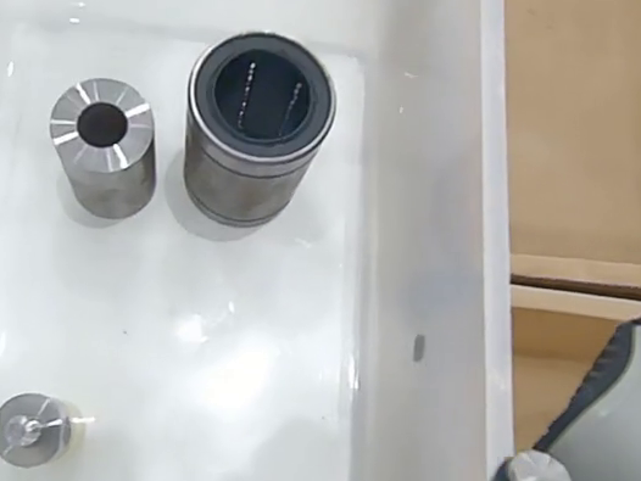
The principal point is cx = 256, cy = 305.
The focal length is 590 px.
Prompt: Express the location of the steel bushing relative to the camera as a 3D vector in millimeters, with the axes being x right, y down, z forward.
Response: (-55, -63, 225)

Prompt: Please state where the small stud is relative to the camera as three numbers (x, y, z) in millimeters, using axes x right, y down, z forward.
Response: (-71, 42, 196)

